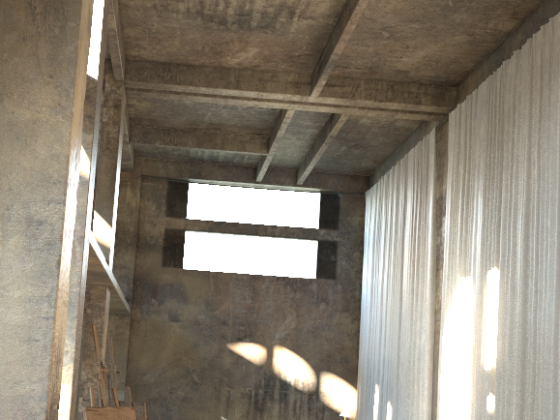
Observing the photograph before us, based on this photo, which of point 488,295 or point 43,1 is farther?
point 488,295

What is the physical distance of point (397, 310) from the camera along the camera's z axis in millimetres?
24341

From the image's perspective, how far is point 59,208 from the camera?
574cm

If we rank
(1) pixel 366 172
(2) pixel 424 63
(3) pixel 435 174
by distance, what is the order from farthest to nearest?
(1) pixel 366 172 → (3) pixel 435 174 → (2) pixel 424 63

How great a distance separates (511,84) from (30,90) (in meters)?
13.6

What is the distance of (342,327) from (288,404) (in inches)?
129

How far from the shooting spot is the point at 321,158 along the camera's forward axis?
2862 centimetres

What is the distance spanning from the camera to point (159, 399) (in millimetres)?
28408

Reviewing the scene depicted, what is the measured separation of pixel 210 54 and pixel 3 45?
14.6 m

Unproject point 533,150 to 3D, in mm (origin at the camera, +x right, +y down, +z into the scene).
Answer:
(4626, -1057, 16275)

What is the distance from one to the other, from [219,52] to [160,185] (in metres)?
10.5

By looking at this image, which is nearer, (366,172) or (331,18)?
(331,18)

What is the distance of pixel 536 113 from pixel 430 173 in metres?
6.35

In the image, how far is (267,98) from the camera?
21.4 meters

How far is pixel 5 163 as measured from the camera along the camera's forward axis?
18.9ft

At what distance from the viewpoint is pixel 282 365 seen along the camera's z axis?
29.2 meters

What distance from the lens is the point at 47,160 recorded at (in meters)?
5.79

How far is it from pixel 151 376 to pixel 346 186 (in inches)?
376

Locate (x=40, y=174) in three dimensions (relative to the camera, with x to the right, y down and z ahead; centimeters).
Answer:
(-165, -24, 577)

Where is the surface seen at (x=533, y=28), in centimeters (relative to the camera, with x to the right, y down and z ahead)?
(487, -347, 1741)

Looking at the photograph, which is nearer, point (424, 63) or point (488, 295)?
point (488, 295)

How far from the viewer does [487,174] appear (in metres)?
18.4

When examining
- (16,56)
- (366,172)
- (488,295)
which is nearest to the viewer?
(16,56)
